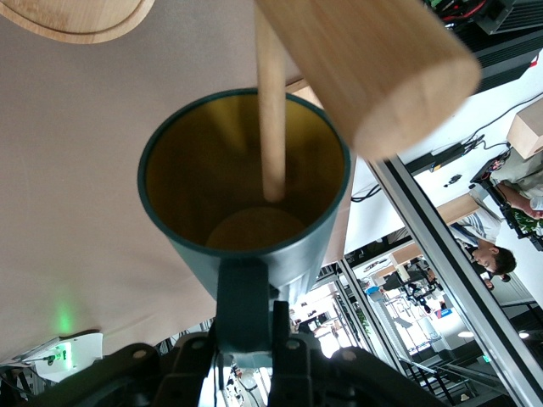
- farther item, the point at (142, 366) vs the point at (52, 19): the point at (52, 19)
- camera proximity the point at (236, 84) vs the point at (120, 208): the point at (236, 84)
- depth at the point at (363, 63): 5.3 cm
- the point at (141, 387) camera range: 10.6 cm
